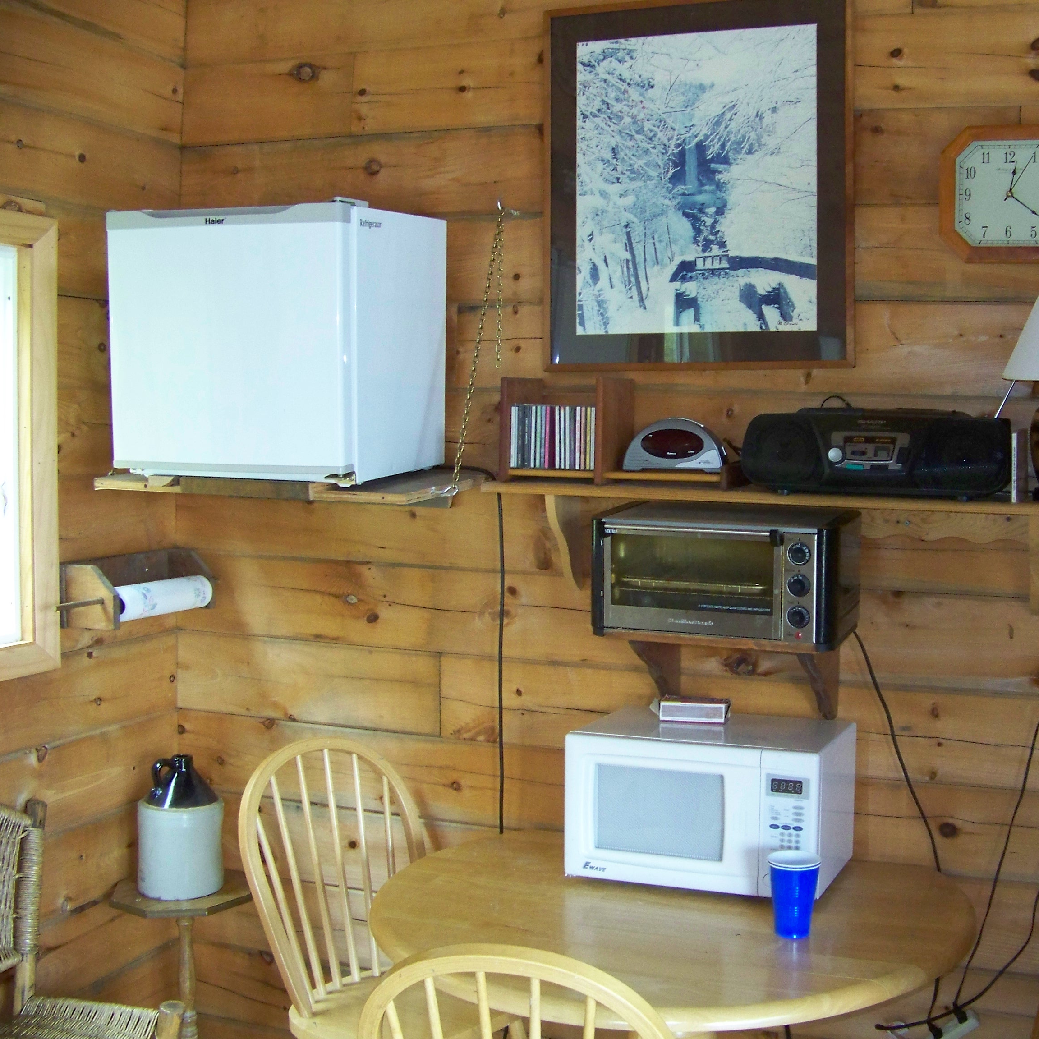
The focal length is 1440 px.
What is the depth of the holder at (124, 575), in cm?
312.7
